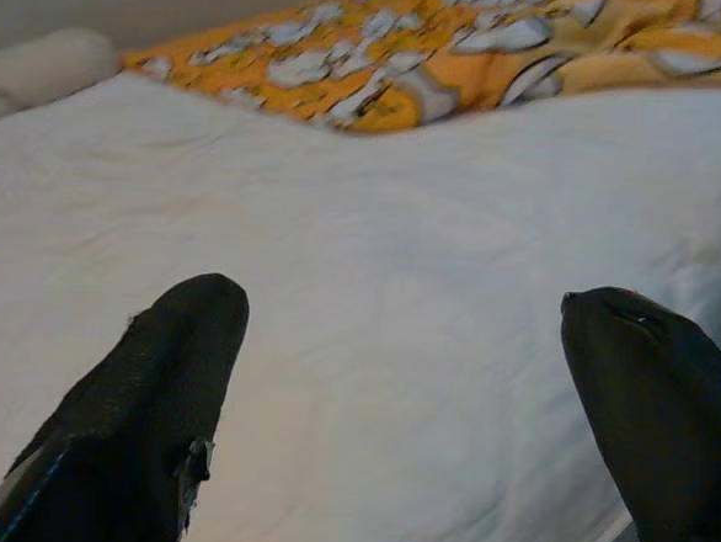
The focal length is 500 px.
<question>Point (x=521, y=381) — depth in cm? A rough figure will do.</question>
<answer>Approx. 34 cm</answer>
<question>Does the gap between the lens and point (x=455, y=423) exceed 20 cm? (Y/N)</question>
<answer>Y</answer>
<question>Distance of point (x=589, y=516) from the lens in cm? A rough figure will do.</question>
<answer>Approx. 32 cm</answer>
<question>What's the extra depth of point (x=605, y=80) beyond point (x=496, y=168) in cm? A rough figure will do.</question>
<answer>Approx. 8 cm</answer>
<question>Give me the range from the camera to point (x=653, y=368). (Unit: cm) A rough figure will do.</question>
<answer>Approx. 7 cm</answer>
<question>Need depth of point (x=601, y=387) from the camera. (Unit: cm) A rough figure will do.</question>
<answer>Approx. 9 cm</answer>
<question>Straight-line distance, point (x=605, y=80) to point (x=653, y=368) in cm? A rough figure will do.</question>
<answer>Approx. 64 cm</answer>
